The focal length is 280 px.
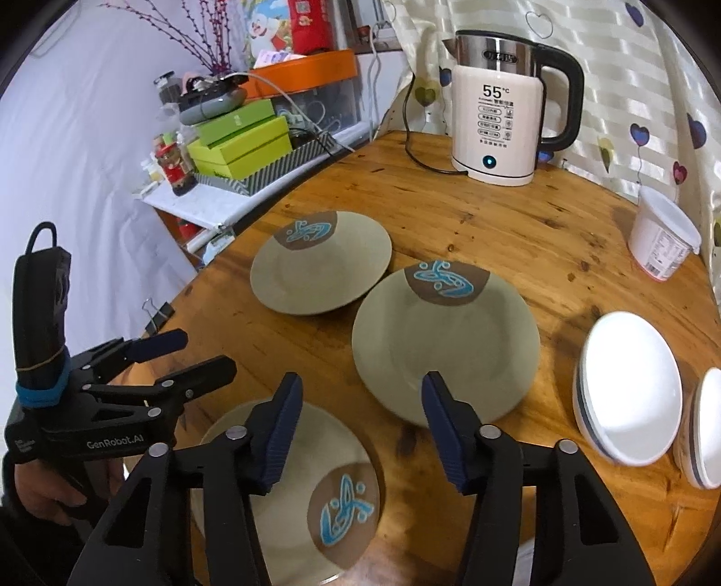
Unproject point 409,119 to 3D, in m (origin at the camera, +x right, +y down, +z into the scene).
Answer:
(0.114, -0.430, 0.525)

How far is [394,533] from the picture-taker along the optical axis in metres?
0.138

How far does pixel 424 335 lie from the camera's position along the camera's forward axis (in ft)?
0.716

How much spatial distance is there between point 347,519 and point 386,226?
11.71 inches

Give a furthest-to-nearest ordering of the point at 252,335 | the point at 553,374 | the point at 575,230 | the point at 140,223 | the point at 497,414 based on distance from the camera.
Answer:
the point at 140,223
the point at 575,230
the point at 252,335
the point at 553,374
the point at 497,414

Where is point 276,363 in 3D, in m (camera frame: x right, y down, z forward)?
(-0.073, 0.050, 0.232)

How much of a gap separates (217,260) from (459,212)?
12.77 inches

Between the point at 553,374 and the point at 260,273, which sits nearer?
the point at 553,374

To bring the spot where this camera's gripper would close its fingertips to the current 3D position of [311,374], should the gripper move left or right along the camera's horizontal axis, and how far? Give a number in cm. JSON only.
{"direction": "left", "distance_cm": 4.1}

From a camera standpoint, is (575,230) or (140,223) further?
(140,223)

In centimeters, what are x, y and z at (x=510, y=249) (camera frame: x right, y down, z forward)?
(16.6, -6.3, 26.9)

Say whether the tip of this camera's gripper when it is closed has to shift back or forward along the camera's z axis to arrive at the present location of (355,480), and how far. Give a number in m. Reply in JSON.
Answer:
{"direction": "forward", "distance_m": 0.027}

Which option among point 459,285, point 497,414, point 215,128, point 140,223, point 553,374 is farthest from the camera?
point 140,223

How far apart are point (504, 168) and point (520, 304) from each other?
246 millimetres

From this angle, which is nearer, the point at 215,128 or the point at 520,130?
the point at 520,130

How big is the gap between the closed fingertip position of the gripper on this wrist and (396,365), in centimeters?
7.9

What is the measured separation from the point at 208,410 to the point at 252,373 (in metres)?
0.056

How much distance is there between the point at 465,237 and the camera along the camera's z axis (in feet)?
0.947

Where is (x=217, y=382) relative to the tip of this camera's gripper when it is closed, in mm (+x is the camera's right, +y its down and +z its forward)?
(-85, 8, 16)

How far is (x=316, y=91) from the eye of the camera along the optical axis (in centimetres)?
46.9

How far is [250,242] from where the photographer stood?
34.8cm

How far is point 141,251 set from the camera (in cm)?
82.4

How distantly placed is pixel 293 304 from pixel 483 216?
249 millimetres

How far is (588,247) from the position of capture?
10.06 inches

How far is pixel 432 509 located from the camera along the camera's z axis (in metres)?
0.144

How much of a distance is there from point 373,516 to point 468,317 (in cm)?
16.9

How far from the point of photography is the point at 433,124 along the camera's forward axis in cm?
51.8
